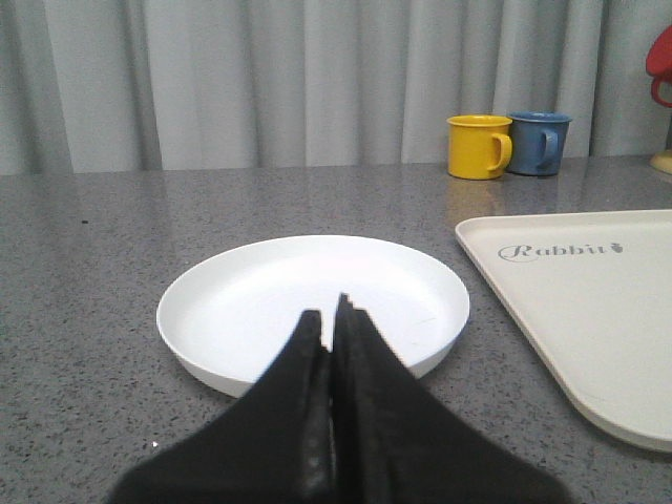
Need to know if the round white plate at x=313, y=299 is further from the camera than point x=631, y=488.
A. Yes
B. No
A
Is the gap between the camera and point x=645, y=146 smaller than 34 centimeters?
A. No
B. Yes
A
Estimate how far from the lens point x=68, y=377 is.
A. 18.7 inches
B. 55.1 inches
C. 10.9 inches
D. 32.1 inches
C
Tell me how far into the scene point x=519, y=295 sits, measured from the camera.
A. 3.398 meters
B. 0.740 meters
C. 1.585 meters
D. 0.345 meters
D
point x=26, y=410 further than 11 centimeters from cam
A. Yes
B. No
A
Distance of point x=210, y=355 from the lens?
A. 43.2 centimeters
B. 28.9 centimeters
B
